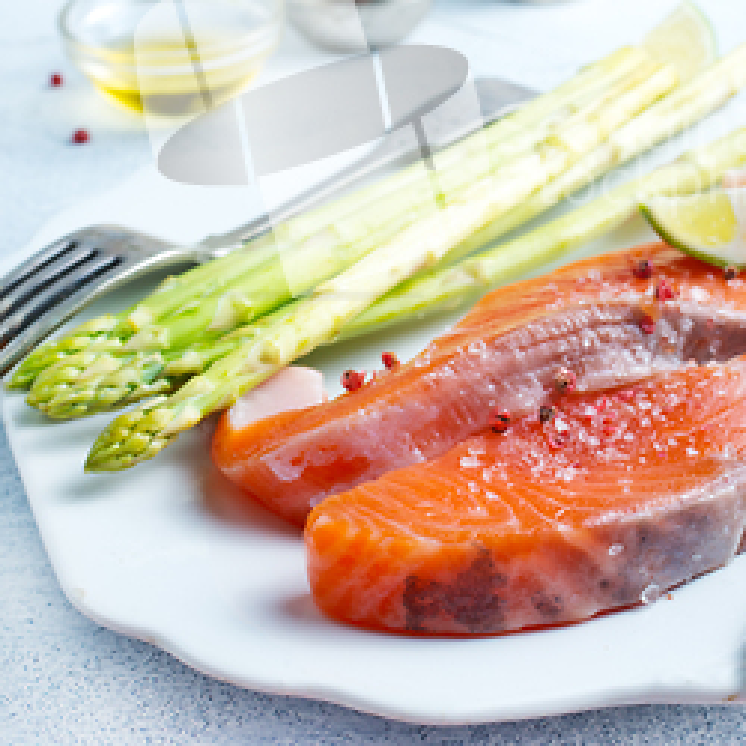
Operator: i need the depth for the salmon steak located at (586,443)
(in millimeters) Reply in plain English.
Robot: The salmon steak located at (586,443) lies at roughly 482 mm from the camera.
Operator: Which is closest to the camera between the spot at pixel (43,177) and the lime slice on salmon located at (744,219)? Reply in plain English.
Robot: Between the spot at pixel (43,177) and the lime slice on salmon located at (744,219), the one closer to the camera is the lime slice on salmon located at (744,219).
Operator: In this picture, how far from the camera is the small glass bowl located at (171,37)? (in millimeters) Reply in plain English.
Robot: From the viewpoint of this photo, the small glass bowl located at (171,37) is 667 mm away.
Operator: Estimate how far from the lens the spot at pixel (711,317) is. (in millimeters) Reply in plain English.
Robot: The camera sees the spot at pixel (711,317) at a depth of 514 mm.
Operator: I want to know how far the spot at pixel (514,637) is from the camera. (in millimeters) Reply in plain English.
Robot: The spot at pixel (514,637) appears at a camera distance of 447 mm.
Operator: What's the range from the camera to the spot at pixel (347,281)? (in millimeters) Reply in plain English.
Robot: As far as I can tell, the spot at pixel (347,281) is 530 mm from the camera.
